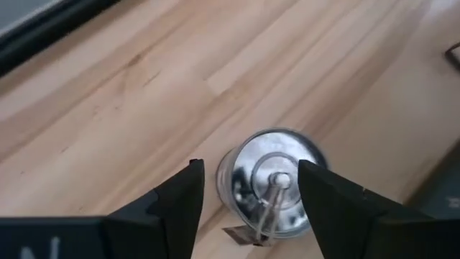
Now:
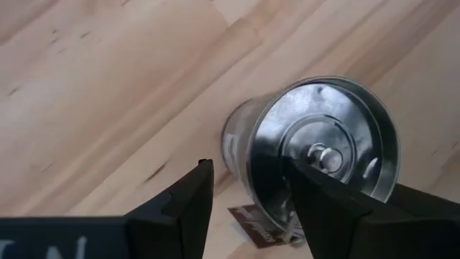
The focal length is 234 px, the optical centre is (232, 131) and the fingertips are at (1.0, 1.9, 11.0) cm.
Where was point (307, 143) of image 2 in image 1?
[270, 171]
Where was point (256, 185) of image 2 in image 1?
[238, 202]
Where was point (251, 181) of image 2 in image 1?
[234, 199]
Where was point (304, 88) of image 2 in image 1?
[264, 135]
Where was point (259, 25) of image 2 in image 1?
[239, 94]
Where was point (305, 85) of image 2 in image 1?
[264, 136]
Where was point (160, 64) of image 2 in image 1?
[168, 125]
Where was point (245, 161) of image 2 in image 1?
[229, 186]
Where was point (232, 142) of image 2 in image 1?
[222, 175]
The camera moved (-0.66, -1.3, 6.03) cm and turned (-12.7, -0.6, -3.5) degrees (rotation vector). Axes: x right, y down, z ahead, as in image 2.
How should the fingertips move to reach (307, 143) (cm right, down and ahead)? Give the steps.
In image 1: (270, 171)
Lens distortion: small
With the camera's turn undone = (270, 171) rotated by (12.7, 0.6, 3.5) degrees = (271, 121)
Shift in x = 271 - 307 = -36 px
Pixels from centre = 271 - 232 = 39 px
Depth = (focal length * move right - pixels from centre * move ahead) / shift = (234 * (-0.66) - 39 * 6.03) / (-36) = (-154.44 - 235.17) / (-36) = -389.61 / (-36) = 10.8 cm
Right of the camera = (x - centre x) * depth / focal length = (307 - 232) * 10.8 / 234 = 3.5 cm
Down from the camera = (y - centre y) * depth / focal length = (143 - 131) * 10.8 / 234 = 0.6 cm
From the fingertips = (right, down, depth) - fingertips = (3.5, 0.6, 10.8) - (1.0, 1.9, 11.0) = (2.5, -1.3, -0.2) cm
If I closed now, would that point be between the fingertips? maybe
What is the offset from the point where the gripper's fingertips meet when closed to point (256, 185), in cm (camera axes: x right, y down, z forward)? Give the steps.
In image 1: (238, 202)
Lens distortion: small
With the camera's turn undone = (238, 202) rotated by (12.7, 0.6, 3.5) degrees = (238, 148)
Shift in y = 148 - 185 = -37 px
Pixels from centre = 148 - 131 = 17 px
Depth = (focal length * move down - pixels from centre * move ahead) / shift = (234 * (-1.3) - 17 * 6.03) / (-37) = (-304.2 - 102.51) / (-37) = -406.71 / (-37) = 11.0 cm
Right of the camera = (x - centre x) * depth / focal length = (256 - 232) * 11.0 / 234 = 1.1 cm
Down from the camera = (y - centre y) * depth / focal length = (185 - 131) * 11.0 / 234 = 2.5 cm
From the fingertips = (right, down, depth) - fingertips = (1.1, 2.5, 11.0) - (1.0, 1.9, 11.0) = (0.1, 0.6, 0.0) cm
If I closed now, would that point be between the fingertips? yes
